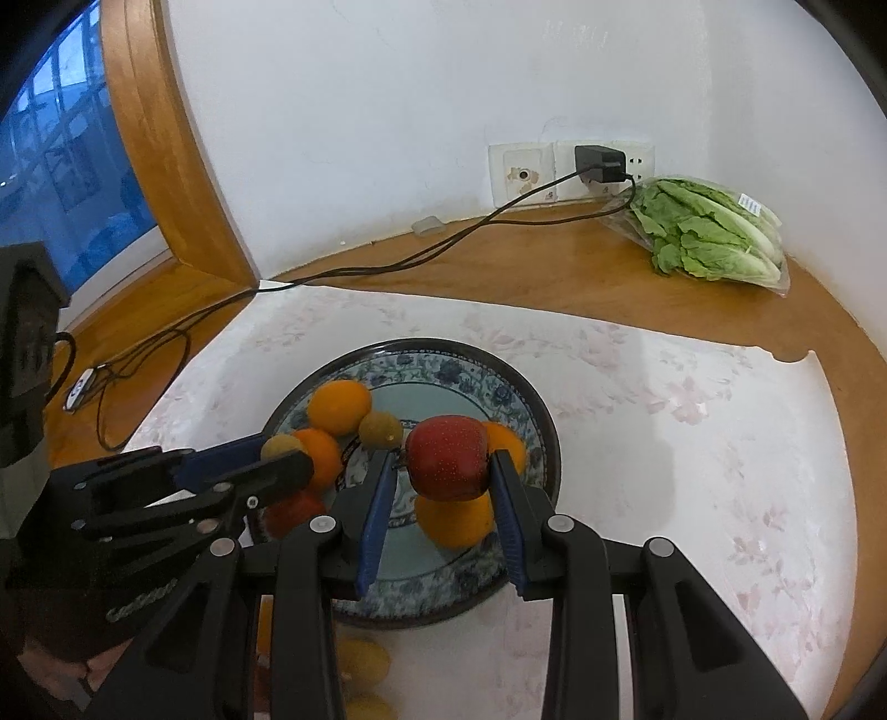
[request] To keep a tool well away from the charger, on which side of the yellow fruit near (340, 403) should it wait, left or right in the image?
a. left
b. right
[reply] a
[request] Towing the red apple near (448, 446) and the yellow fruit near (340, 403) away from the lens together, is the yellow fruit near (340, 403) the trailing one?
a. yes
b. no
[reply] b
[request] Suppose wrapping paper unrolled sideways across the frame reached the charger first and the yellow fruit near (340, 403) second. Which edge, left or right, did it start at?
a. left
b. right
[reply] b
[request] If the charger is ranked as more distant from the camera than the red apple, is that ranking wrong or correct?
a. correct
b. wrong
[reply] a
